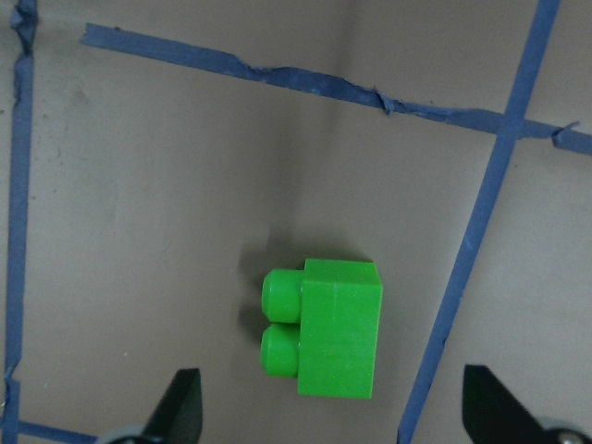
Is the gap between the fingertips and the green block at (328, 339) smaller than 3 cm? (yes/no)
no
